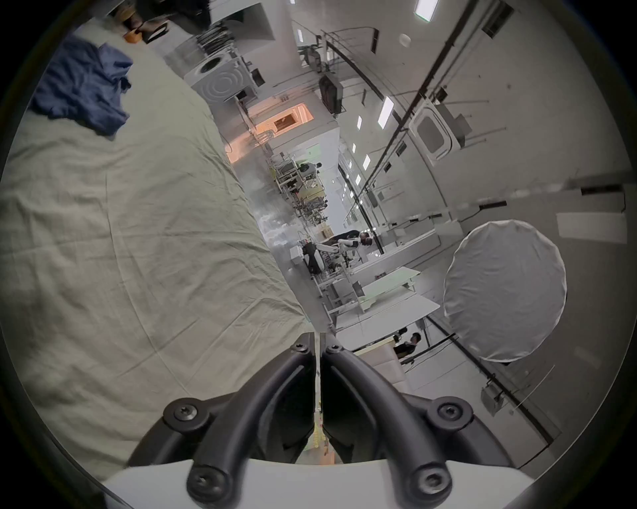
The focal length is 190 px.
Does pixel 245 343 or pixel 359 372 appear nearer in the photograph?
pixel 359 372

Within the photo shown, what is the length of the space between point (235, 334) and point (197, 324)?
138mm

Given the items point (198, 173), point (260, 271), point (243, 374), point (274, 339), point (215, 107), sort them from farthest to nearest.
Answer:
point (215, 107) → point (260, 271) → point (274, 339) → point (198, 173) → point (243, 374)

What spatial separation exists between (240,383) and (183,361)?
177mm

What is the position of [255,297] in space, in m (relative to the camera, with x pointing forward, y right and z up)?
(0.666, -0.235, -0.159)

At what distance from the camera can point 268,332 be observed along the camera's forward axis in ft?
2.12

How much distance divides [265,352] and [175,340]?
350 mm

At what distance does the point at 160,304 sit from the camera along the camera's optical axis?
25.6cm

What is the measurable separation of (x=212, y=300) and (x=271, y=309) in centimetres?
36.6

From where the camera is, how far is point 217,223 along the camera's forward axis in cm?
57.9

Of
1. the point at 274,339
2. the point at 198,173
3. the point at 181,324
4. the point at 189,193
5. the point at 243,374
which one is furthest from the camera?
the point at 274,339

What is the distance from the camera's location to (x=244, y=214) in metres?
0.86

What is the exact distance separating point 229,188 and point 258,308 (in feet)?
1.82

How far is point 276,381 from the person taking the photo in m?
0.06

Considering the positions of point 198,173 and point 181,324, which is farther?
point 198,173

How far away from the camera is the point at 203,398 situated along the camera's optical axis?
0.797ft

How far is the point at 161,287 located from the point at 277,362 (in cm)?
34.6

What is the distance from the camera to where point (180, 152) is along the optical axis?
43.3cm

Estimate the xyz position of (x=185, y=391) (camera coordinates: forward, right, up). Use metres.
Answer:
(0.215, -0.233, -0.240)

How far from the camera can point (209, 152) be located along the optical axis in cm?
65.0

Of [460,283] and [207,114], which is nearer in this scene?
[207,114]

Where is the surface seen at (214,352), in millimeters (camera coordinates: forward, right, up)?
(343, -232, -219)

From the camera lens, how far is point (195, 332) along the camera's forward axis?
0.32 metres
